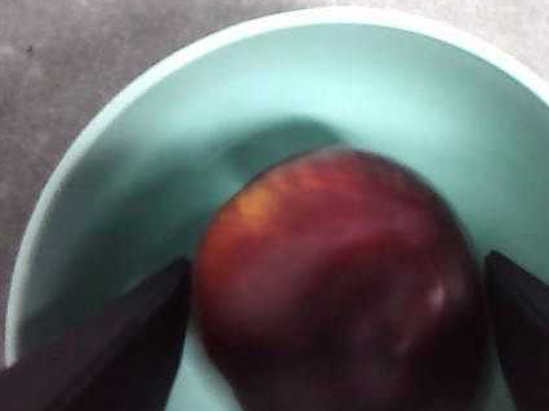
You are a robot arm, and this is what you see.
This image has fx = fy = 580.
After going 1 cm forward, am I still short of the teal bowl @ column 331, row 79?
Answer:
yep
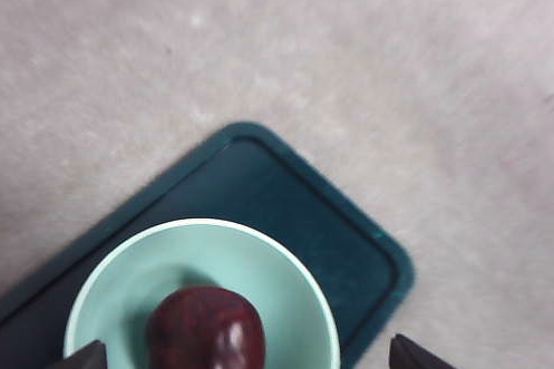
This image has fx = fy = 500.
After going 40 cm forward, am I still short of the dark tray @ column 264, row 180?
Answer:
nope
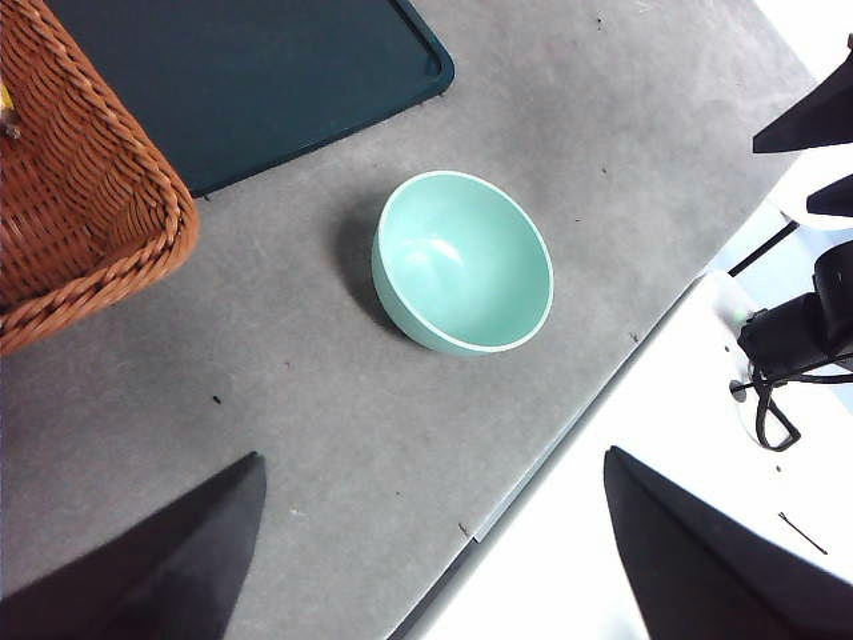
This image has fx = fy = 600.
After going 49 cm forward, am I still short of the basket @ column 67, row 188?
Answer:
nope
